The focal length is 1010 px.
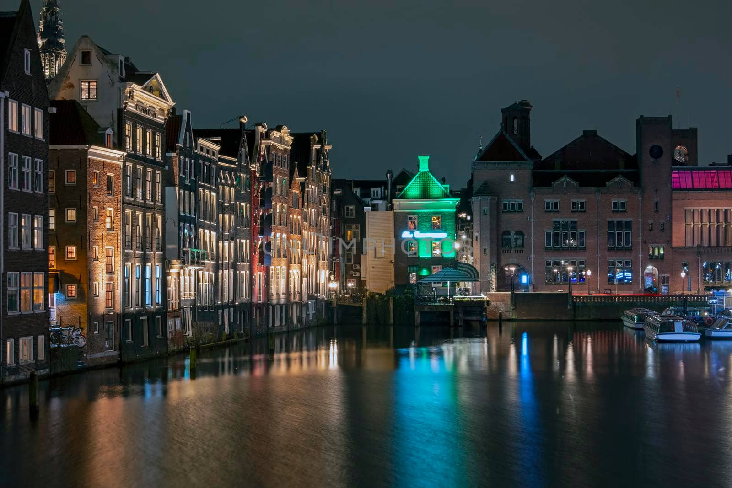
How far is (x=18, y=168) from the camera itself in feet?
180

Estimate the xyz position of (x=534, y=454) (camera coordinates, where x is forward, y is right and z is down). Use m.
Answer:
(44.88, 7.50, 9.39)

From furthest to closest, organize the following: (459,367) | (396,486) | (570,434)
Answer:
(459,367), (570,434), (396,486)

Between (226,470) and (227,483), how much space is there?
1899mm

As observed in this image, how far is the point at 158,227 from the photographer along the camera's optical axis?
7438 cm

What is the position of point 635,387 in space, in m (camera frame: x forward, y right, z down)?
(66.75, 17.88, 9.54)

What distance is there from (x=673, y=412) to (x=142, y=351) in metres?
35.9

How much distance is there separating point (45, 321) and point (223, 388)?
37.9ft

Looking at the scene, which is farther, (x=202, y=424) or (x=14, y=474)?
(x=202, y=424)

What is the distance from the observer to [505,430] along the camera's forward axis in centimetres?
5038

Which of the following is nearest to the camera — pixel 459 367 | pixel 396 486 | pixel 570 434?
pixel 396 486

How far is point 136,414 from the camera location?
5184 centimetres

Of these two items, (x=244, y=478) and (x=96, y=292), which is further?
(x=96, y=292)

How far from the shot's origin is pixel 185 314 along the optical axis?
79.4m

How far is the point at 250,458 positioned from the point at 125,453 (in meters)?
5.41

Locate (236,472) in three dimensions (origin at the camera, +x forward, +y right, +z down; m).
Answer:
(40.78, -5.26, 9.28)

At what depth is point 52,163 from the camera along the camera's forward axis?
211ft

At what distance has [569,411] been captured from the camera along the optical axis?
56562 millimetres

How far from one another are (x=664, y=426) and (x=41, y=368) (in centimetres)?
3462

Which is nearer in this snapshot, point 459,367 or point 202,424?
point 202,424

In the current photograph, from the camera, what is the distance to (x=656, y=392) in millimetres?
64500

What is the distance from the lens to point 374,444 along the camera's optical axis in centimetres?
4641

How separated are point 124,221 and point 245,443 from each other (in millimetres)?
26901
